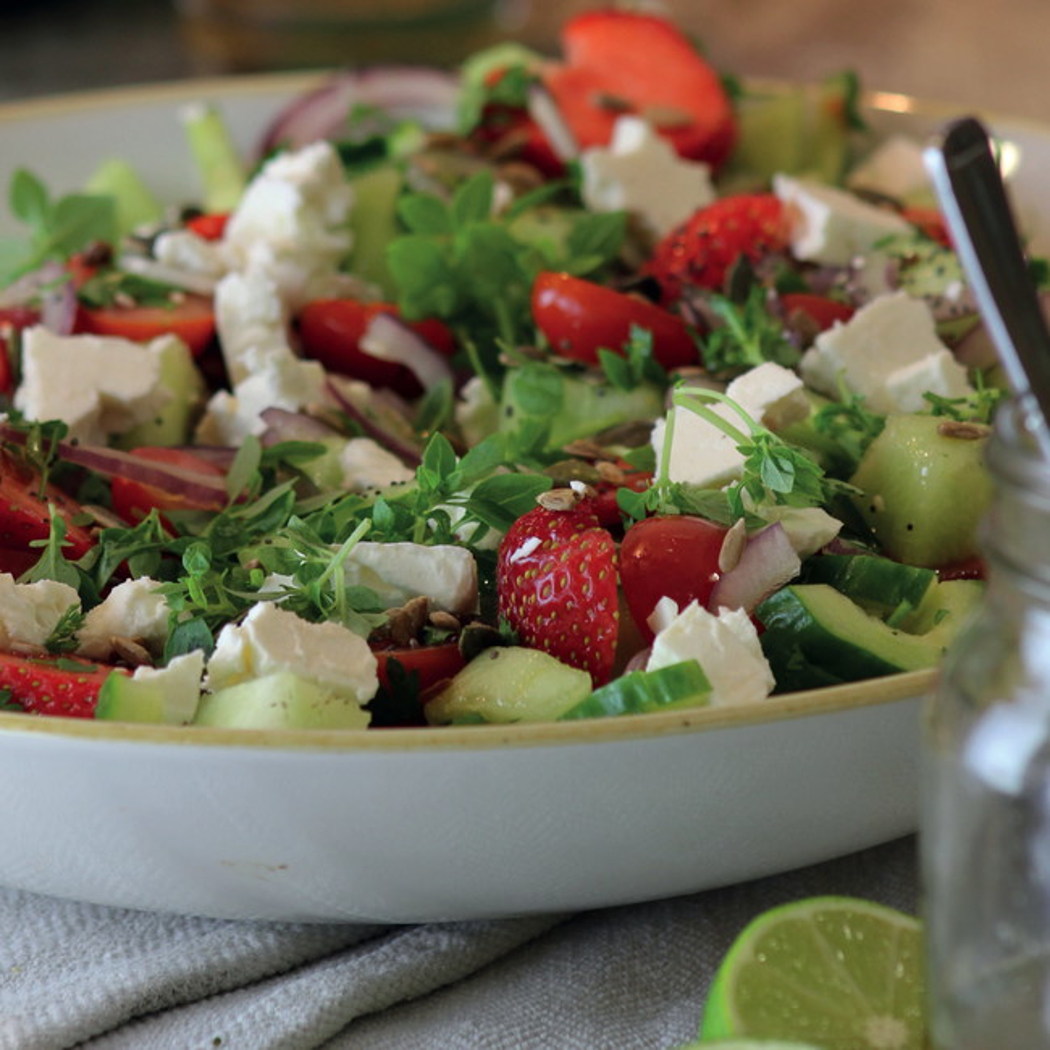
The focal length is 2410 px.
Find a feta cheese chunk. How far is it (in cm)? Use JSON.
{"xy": [293, 653], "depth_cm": 36.3}
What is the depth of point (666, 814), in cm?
34.8
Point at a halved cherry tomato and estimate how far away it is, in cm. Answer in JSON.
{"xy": [604, 320], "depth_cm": 46.4}
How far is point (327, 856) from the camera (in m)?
0.350
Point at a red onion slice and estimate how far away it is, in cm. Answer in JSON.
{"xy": [364, 91], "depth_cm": 61.3}
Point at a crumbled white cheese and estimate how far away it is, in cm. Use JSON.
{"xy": [886, 357], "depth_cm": 44.4}
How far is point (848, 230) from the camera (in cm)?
50.0
